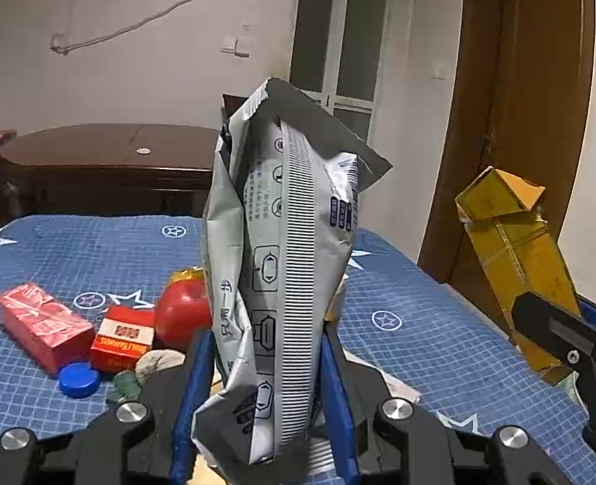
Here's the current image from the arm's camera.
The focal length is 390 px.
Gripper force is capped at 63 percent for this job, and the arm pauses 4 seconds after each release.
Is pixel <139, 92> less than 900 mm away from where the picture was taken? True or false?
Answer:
False.
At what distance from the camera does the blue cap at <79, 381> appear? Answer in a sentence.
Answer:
In this image, the depth of the blue cap at <79, 381> is roughly 295 mm.
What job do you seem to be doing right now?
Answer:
I seem to be picking up or moving a crumpled packet held in my gripper.
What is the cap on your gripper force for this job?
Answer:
My gripper force is capped at 63 percent.
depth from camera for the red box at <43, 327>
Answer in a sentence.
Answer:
The red box at <43, 327> appears at a camera distance of 316 mm.
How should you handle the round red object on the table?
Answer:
Grip it gently so it doesn't roll.
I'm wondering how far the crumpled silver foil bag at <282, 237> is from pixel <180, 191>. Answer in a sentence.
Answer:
The estimated distance from the crumpled silver foil bag at <282, 237> to pixel <180, 191> is 1113 mm.
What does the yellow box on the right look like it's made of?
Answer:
It looks like it's made of thin cardboard.
